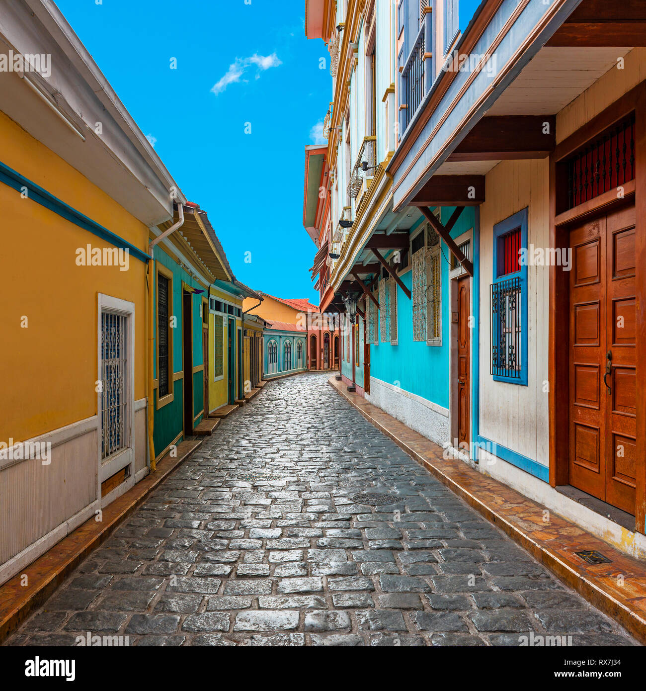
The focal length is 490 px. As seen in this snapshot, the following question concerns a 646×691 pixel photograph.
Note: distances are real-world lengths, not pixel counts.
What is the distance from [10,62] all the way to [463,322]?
5855 millimetres

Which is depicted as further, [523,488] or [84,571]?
[523,488]

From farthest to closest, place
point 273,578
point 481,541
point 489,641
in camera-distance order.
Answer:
point 481,541 > point 273,578 > point 489,641

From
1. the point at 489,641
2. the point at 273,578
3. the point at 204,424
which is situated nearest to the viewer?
the point at 489,641

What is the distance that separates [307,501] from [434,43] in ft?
16.8

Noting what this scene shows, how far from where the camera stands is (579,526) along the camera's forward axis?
4.07 m

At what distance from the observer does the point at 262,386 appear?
23.2 m

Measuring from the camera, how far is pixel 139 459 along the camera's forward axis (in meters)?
6.09

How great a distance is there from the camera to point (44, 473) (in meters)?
3.73

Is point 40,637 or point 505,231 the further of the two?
point 505,231

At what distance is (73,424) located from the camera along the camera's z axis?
167 inches

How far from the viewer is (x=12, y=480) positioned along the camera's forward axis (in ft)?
10.8

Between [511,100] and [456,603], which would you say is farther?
[511,100]

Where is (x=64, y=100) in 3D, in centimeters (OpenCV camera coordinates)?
(-183, -173, 349)

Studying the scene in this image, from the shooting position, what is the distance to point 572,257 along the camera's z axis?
14.3 ft

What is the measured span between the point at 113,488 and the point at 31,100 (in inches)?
147

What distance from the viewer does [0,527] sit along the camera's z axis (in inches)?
124

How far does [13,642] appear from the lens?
2.69 m

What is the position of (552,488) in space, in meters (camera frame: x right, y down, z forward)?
(2.10, 1.31, 4.51)

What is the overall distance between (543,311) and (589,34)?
8.24 ft

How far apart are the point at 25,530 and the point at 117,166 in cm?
322

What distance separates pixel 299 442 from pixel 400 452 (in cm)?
193

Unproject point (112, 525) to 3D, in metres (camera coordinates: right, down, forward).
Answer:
(-1.89, 1.61, 4.43)
